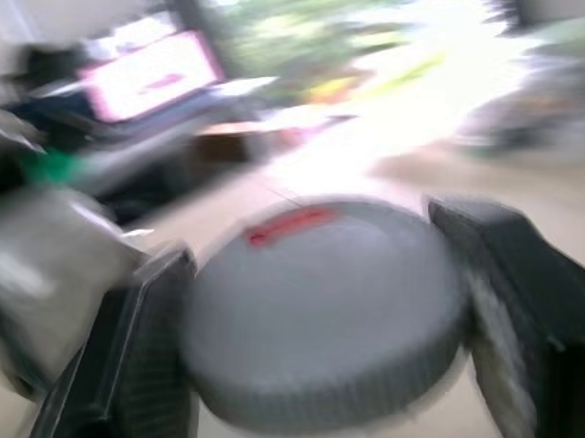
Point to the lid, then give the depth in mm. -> (325,308), 84 mm
